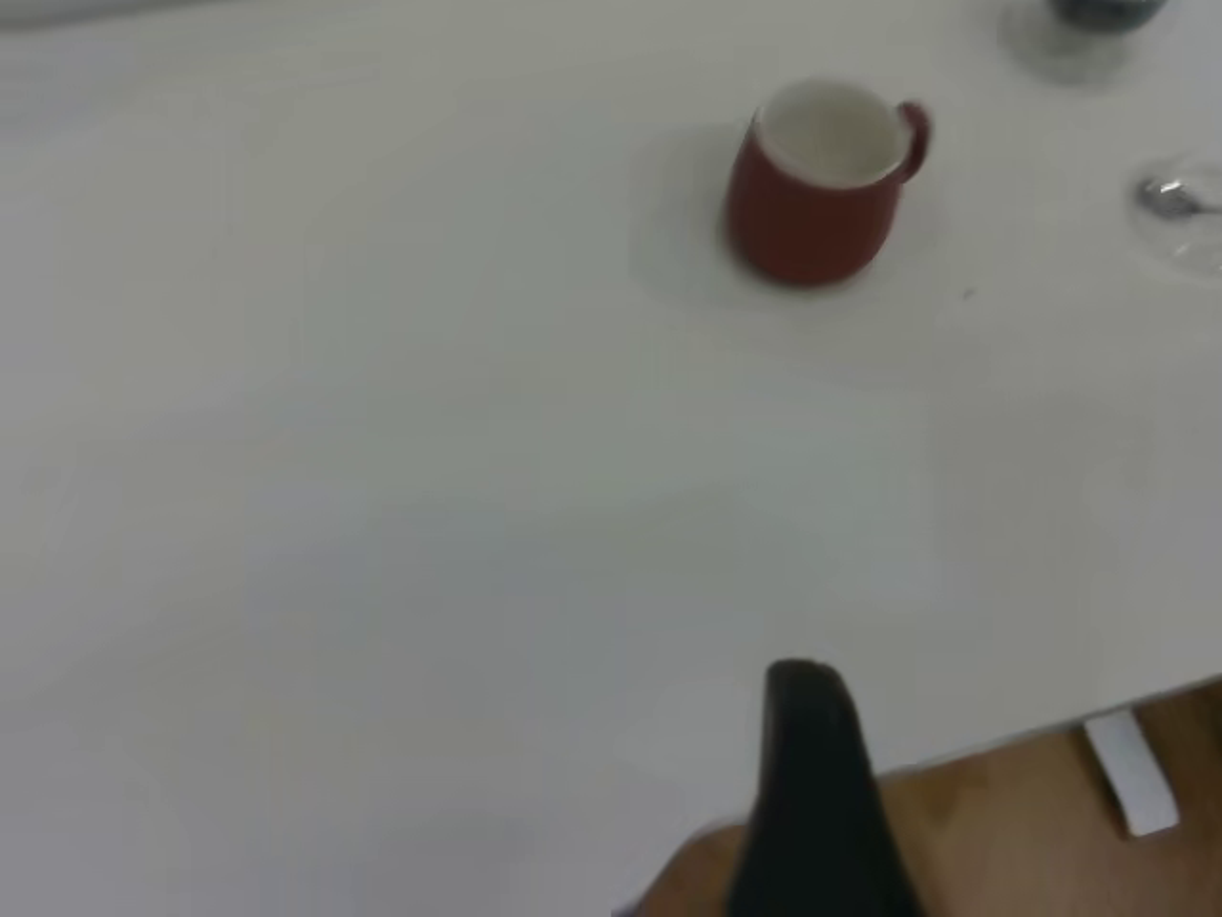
Could you tell me the width of the red cup at x=829, y=153? Answer in centimeters. Roughly is fine. Say it as you would aloud.
Nine centimetres
